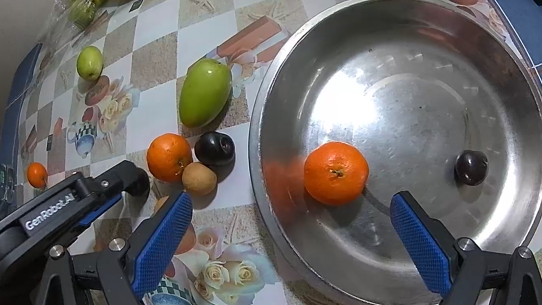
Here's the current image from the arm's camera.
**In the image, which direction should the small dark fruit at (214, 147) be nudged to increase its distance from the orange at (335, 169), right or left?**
left

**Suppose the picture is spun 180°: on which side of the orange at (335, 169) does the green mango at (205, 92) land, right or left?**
right

